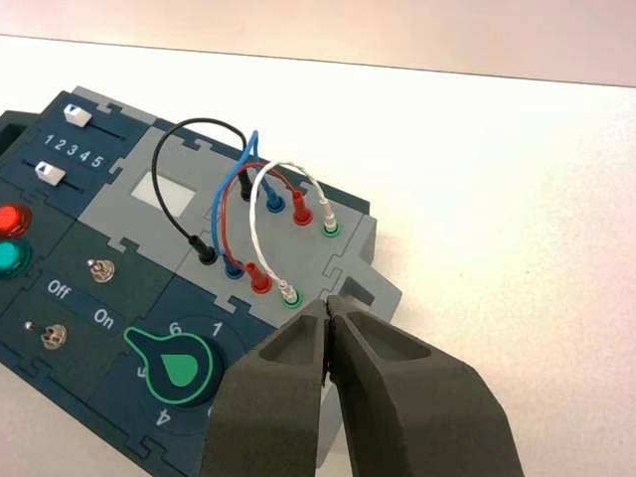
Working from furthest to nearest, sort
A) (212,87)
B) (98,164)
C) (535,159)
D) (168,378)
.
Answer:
(212,87)
(535,159)
(98,164)
(168,378)

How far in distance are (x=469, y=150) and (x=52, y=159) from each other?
36.3 centimetres

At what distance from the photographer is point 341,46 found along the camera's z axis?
44.1cm

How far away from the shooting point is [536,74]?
41.3 cm

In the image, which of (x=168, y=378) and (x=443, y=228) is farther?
(x=443, y=228)

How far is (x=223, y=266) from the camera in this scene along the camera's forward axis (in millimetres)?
286

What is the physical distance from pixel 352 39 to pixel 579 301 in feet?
1.039

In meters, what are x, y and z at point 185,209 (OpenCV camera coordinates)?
(-0.099, -0.022, 0.310)

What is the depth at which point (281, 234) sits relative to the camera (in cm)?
29.4

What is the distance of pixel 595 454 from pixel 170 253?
31.6 cm

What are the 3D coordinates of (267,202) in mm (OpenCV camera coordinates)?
(-36, -26, 301)

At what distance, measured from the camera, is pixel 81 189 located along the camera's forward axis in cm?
32.7

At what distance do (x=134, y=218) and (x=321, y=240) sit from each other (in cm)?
14.2

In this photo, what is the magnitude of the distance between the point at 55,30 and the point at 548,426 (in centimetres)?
67.0

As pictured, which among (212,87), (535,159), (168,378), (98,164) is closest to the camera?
(168,378)

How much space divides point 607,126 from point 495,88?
10.3cm

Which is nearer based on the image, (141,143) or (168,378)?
(168,378)

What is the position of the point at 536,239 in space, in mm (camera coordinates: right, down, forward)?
(177, 1, 348)

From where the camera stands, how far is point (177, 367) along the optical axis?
24.9 cm

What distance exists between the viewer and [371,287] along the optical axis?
10.84 inches

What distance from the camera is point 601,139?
1.245ft

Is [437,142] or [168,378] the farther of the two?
[437,142]

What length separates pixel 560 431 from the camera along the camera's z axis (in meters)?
0.289
